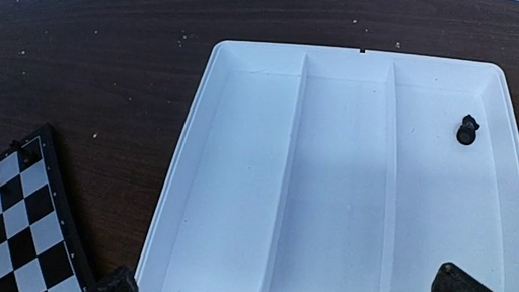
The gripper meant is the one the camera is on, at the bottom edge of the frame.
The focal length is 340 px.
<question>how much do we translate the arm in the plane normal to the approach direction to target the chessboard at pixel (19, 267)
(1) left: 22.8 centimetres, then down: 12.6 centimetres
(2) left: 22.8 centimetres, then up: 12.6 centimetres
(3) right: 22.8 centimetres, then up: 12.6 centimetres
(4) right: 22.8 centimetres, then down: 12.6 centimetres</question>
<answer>1</answer>
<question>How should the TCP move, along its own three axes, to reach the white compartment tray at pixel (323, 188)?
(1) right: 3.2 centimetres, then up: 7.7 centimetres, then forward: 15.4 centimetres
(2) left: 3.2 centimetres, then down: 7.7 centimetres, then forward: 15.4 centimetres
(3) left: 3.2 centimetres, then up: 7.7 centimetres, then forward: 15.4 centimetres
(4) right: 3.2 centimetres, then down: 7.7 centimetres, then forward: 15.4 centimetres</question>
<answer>4</answer>
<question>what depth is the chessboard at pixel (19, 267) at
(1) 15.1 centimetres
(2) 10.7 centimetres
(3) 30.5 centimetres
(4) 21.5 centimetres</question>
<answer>4</answer>
